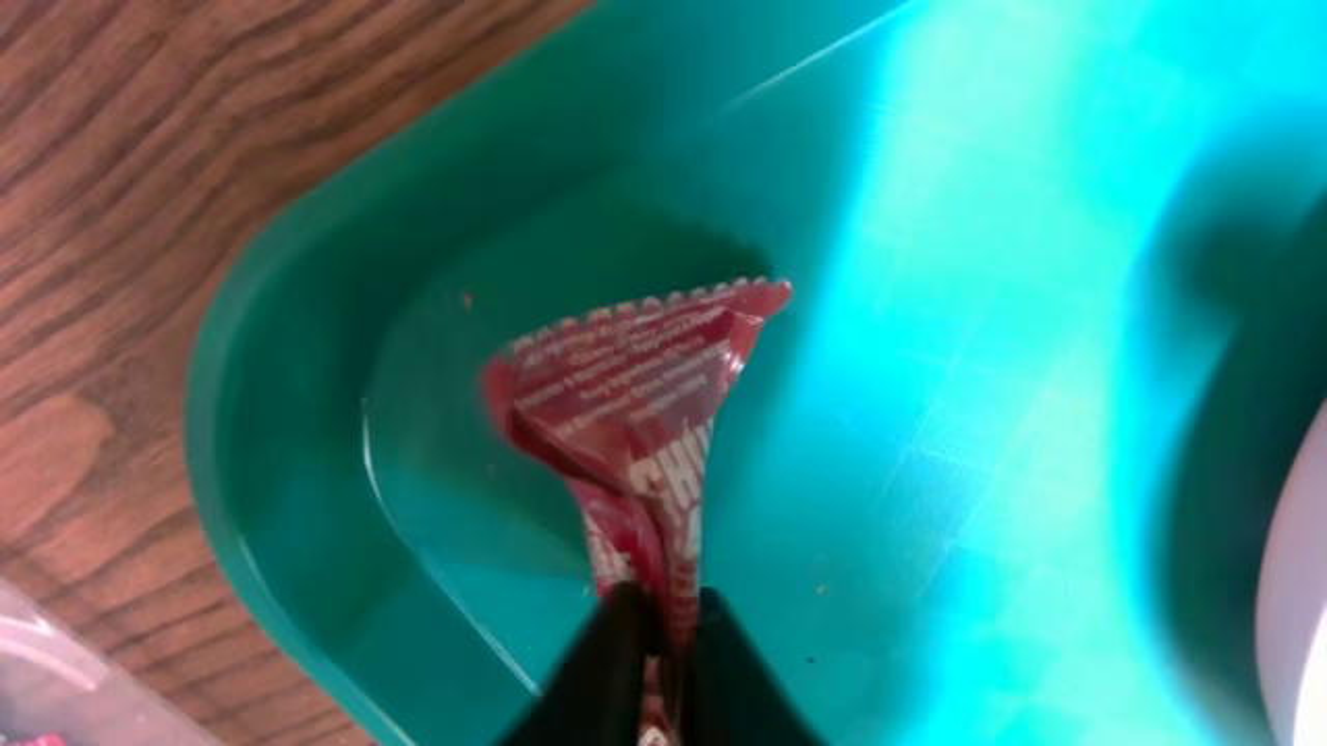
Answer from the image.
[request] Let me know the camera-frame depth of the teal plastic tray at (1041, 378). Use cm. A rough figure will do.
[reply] roughly 9 centimeters
